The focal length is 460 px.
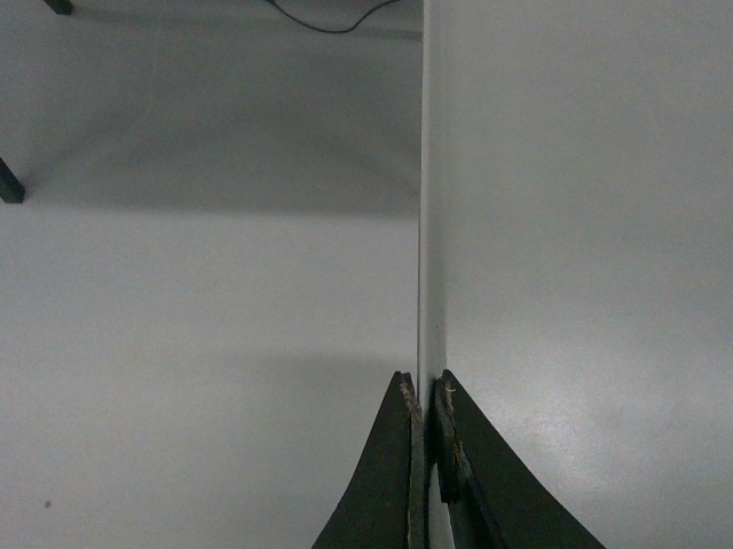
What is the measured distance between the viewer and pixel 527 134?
0.14 meters

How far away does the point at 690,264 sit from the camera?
5.04 inches

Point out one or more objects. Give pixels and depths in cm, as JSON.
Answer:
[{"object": "tray", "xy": [573, 229], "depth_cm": 12.8}]

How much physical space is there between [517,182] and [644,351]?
5.6 centimetres

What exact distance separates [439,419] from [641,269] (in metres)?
0.08

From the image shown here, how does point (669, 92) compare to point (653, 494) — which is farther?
point (669, 92)

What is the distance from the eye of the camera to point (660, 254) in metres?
0.13

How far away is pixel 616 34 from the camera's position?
155 millimetres

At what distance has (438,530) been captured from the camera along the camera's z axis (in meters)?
0.09

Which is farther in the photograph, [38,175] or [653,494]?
[38,175]

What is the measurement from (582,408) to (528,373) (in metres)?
0.01

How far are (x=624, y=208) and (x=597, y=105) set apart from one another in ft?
0.12

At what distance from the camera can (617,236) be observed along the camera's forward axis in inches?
5.05

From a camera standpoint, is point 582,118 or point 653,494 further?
point 582,118

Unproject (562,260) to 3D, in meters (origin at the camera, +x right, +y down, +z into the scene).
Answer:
(0.049, -0.006, 0.123)

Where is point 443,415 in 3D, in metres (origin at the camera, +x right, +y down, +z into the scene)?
(0.012, 0.024, 0.085)

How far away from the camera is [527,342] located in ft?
0.38

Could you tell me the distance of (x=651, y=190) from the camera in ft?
0.44
